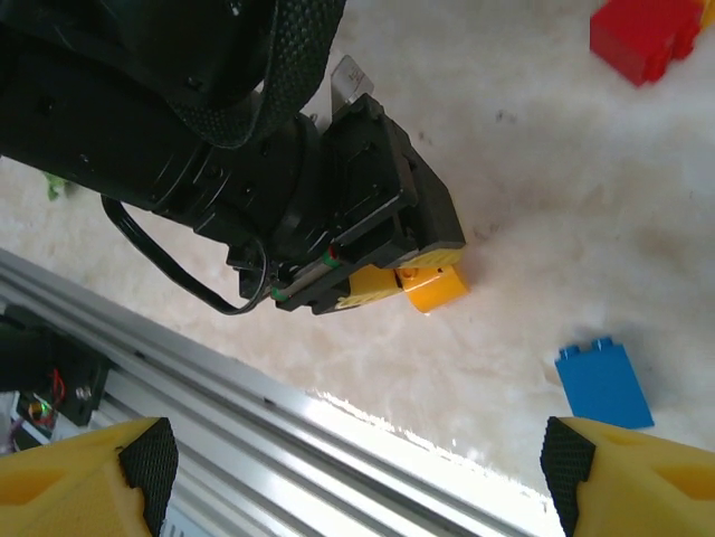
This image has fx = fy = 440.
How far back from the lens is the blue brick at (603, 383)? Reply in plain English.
Looks like 20.5cm.
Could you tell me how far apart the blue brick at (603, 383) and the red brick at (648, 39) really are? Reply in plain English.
It comes to 17.0cm.
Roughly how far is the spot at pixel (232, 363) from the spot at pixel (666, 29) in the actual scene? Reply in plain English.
Best guess: 34.6cm.
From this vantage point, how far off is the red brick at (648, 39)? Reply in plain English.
Depth: 21.6cm.
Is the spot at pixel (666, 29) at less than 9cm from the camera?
No.
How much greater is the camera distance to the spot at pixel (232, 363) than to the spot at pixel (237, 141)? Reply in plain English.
Just about 22.7cm.
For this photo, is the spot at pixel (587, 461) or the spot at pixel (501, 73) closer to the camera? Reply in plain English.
The spot at pixel (587, 461) is nearer.
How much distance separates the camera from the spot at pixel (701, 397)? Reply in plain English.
The spot at pixel (701, 397) sits about 21.3cm away.
